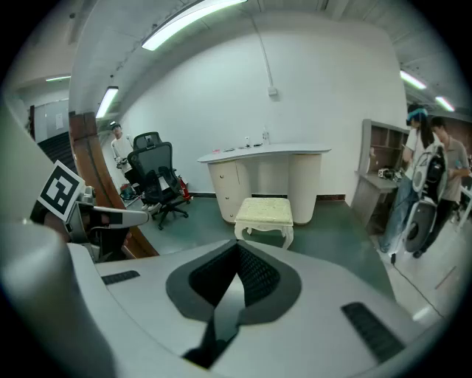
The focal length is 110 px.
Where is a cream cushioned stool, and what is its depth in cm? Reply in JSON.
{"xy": [265, 210], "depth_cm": 66.8}
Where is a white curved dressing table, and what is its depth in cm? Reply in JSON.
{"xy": [265, 151], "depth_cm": 75.6}
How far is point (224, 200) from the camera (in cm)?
105.1
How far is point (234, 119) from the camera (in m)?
1.138
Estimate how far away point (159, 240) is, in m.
1.091
